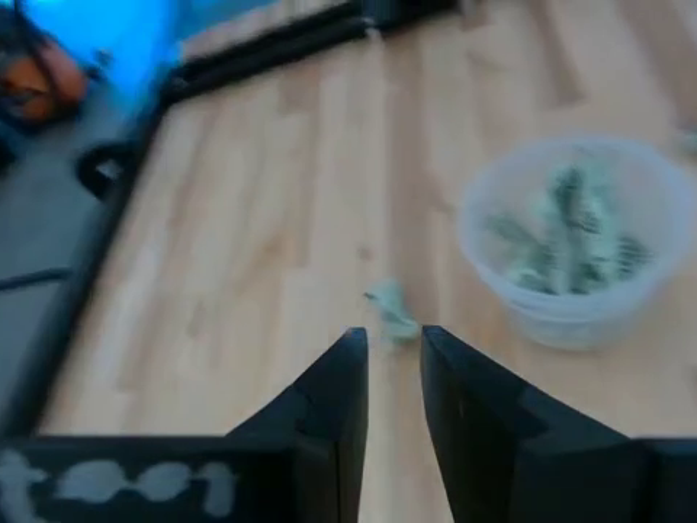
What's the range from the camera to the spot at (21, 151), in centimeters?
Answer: About 302.1 cm from the camera.
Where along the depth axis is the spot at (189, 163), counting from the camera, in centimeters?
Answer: Somewhere near 56.2 cm.
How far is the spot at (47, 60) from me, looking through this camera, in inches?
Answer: That's 112.4 in.
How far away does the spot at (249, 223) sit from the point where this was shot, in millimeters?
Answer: The spot at (249, 223) sits about 455 mm away.
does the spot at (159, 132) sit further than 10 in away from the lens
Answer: yes
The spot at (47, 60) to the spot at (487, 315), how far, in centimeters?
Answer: ~342.2 cm
